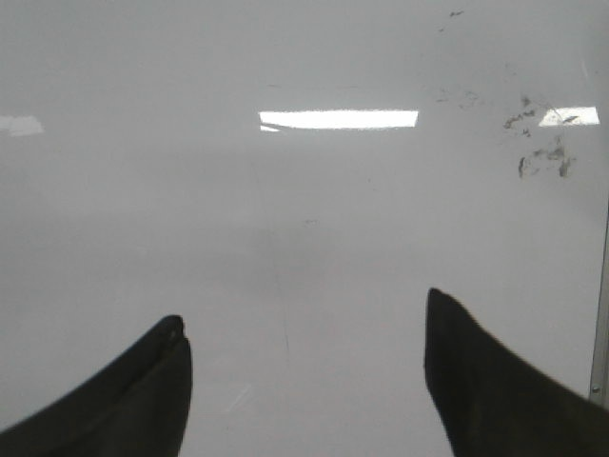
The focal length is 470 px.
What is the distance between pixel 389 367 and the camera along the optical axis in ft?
1.231

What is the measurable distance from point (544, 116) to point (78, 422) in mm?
360

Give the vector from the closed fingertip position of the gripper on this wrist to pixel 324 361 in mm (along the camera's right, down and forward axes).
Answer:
(15, 82, 257)

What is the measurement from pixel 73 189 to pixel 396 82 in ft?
0.817

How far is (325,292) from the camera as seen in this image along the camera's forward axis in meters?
0.362

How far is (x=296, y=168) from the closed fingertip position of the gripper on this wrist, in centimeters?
23.9

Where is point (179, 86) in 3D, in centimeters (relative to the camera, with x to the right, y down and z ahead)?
(-8.7, -9.4, 33.7)

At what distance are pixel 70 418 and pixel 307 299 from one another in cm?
29.6

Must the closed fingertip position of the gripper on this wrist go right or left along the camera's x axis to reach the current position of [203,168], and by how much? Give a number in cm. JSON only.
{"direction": "left", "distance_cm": 7.5}

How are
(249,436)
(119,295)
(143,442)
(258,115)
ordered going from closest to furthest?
1. (143,442)
2. (258,115)
3. (119,295)
4. (249,436)

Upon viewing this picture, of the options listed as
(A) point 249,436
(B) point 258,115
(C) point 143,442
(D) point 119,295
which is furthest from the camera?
(A) point 249,436

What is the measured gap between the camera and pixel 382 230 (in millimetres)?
354

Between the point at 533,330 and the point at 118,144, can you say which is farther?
the point at 533,330

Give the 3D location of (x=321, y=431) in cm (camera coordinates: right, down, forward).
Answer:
(1.6, 17.6, 38.8)

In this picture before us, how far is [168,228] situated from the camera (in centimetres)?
35.3

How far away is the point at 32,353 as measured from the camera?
37.5 centimetres

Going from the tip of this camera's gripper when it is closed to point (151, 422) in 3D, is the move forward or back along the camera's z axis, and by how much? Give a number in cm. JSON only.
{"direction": "back", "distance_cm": 2.6}

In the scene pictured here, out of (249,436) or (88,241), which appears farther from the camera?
(249,436)

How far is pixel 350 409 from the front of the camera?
38.4cm

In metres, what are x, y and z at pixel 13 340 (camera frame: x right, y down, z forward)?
(-0.227, 0.097, 0.373)

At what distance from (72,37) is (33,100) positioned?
53 millimetres

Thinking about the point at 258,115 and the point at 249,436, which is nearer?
the point at 258,115

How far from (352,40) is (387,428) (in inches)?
12.07

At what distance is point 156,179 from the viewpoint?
0.347 meters

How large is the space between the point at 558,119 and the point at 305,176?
0.188m

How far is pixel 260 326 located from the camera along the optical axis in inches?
14.46

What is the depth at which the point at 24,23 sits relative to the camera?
0.331m
